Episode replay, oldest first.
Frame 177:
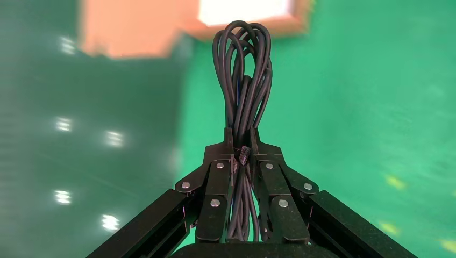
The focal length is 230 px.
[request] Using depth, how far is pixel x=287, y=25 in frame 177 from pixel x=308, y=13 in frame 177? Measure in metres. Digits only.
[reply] 0.026
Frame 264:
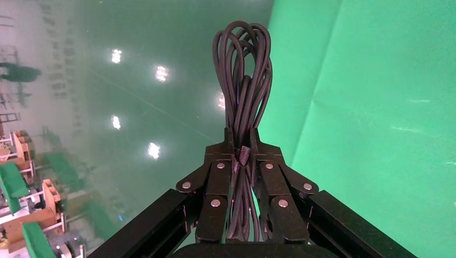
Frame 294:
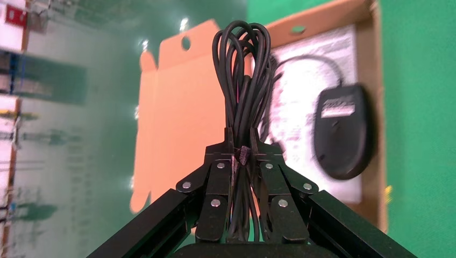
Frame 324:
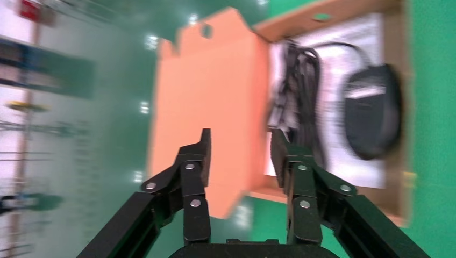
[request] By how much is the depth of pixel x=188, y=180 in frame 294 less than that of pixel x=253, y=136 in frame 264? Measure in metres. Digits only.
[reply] 0.038
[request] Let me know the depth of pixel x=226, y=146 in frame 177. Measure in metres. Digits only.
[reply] 0.136
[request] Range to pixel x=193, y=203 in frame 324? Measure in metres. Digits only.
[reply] 0.093
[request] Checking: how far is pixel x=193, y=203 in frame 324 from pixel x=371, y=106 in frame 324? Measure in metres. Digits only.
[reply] 0.264
